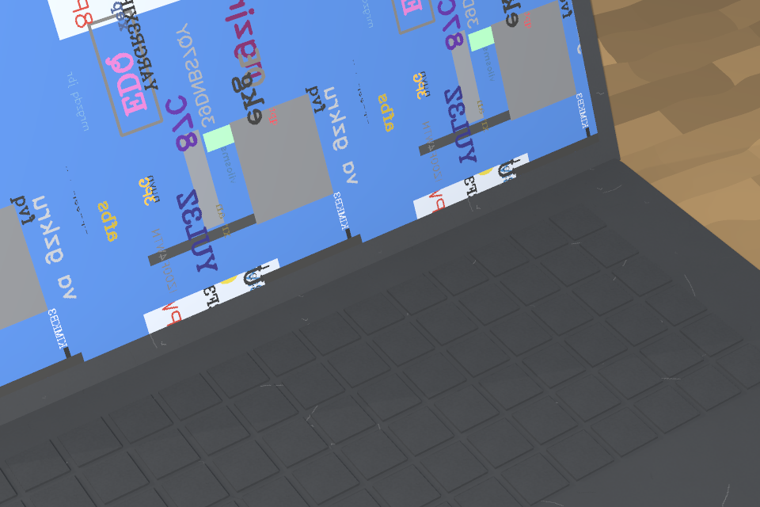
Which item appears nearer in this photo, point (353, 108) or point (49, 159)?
point (49, 159)

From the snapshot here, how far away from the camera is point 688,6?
779mm

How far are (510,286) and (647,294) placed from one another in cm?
5.1

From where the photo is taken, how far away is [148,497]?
1.741 feet

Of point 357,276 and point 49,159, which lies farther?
point 357,276

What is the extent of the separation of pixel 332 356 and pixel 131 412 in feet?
0.241

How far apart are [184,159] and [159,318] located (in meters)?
0.057

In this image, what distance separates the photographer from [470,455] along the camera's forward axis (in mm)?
546

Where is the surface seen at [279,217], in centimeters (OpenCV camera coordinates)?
(-3.7, -1.3, 59.5)

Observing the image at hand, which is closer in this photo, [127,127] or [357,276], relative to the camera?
[127,127]

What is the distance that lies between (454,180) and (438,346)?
0.251 ft

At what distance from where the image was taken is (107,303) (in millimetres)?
567

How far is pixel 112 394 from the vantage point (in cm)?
56.7

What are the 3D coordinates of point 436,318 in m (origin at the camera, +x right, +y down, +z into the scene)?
(0.020, 0.024, 0.595)

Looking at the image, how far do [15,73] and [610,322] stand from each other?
8.92 inches

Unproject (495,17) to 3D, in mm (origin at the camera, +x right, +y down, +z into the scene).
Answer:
(44, -90, 628)

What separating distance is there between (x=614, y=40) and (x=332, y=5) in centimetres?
20.8

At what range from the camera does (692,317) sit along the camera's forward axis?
1.962 feet

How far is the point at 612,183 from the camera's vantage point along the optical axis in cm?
65.7

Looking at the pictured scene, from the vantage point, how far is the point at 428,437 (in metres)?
0.551

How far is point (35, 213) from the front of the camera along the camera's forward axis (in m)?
0.548
